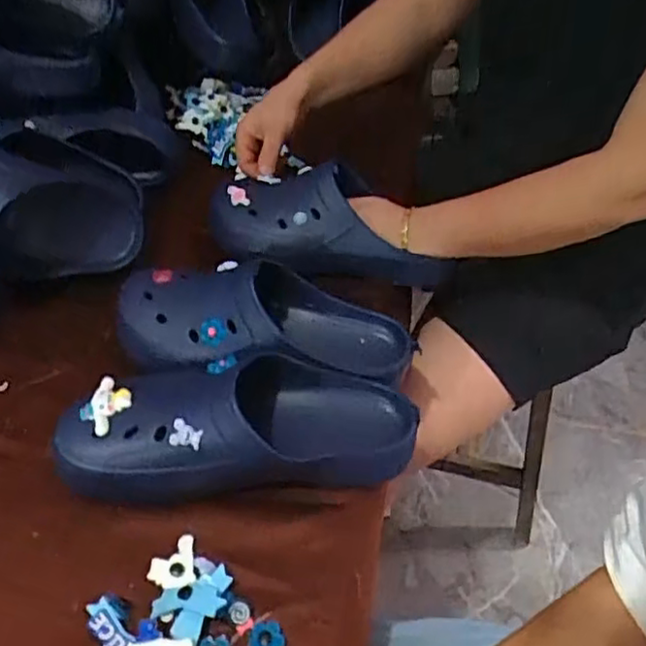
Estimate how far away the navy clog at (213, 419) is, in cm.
54.6
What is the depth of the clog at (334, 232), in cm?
71.8
